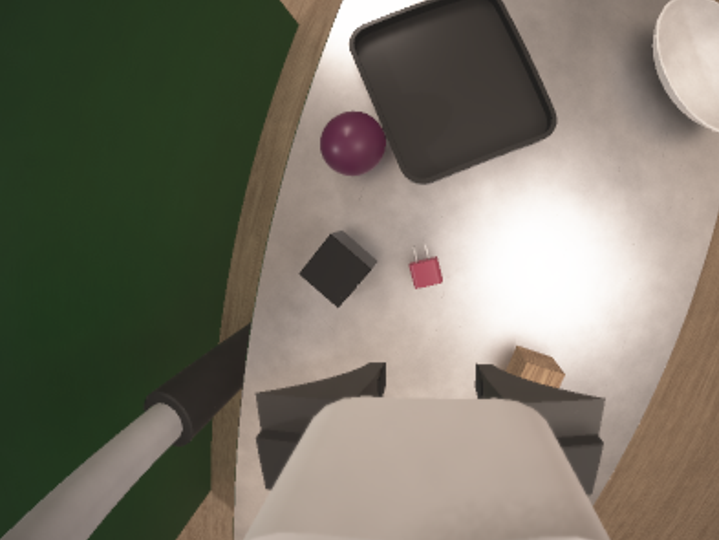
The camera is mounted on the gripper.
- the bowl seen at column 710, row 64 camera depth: 0.319 metres.
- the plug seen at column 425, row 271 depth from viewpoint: 0.413 metres.
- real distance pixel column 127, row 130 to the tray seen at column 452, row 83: 0.540 metres.
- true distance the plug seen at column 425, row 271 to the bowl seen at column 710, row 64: 0.463 metres.
